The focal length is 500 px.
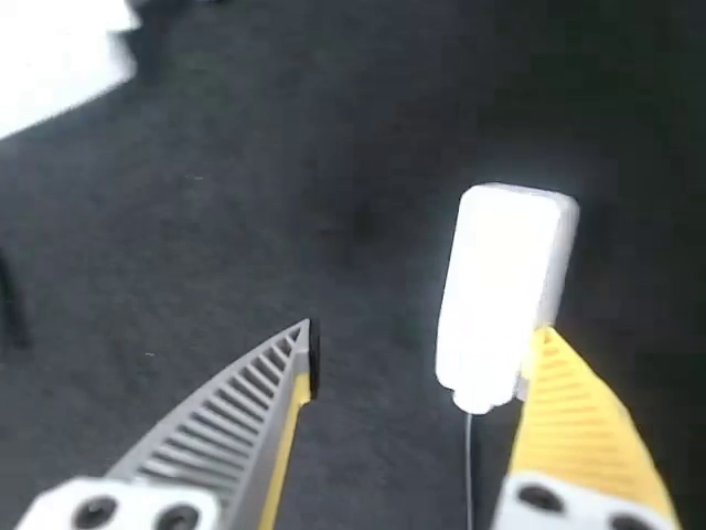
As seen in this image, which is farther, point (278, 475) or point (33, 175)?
point (33, 175)

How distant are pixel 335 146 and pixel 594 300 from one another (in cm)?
8.3

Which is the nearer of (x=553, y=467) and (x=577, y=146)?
(x=553, y=467)

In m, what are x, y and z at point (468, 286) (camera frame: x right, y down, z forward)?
(0.030, 0.006, 0.118)

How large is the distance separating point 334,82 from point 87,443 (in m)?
0.14

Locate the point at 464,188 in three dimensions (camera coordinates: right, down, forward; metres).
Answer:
(0.034, -0.020, 0.139)

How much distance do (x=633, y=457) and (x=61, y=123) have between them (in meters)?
0.17

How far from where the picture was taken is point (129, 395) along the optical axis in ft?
0.54

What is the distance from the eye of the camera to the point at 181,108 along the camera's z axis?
14.7 cm

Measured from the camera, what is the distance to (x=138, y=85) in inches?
5.80

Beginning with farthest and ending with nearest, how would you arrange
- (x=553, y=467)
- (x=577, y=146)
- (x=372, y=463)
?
(x=372, y=463), (x=577, y=146), (x=553, y=467)

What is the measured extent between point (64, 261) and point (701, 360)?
18.9 cm

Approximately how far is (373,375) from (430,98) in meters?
0.08

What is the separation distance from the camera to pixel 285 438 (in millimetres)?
104

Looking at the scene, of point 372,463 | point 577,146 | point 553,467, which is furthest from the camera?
point 372,463

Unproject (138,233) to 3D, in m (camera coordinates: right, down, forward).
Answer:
(-0.062, -0.008, 0.155)

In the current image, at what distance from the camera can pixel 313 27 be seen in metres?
0.14

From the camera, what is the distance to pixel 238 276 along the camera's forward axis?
0.15 metres

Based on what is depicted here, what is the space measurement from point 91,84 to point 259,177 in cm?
5.2

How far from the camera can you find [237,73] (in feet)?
0.47

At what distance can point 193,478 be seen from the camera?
3.20 inches

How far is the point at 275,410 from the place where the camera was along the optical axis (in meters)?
0.10
